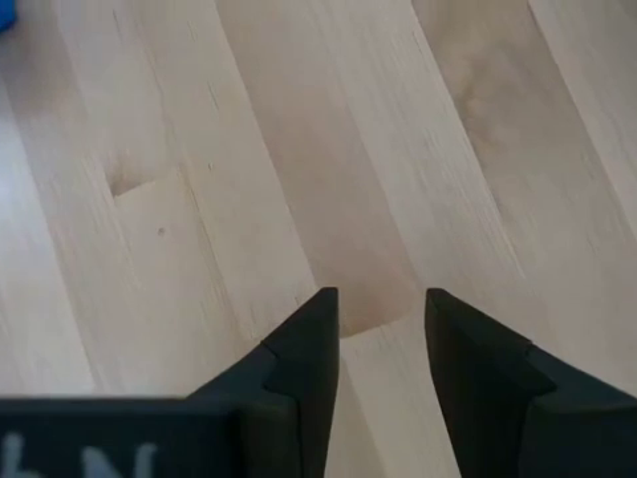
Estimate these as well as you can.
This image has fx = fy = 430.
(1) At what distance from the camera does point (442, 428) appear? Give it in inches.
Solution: 7.6
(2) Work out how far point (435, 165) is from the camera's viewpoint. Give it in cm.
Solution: 19.8
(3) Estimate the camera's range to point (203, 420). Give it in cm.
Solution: 3.4
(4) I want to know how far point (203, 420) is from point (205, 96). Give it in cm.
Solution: 22.5
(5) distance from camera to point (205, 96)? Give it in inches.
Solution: 9.2
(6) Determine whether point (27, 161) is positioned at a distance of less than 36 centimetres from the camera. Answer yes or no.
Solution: yes
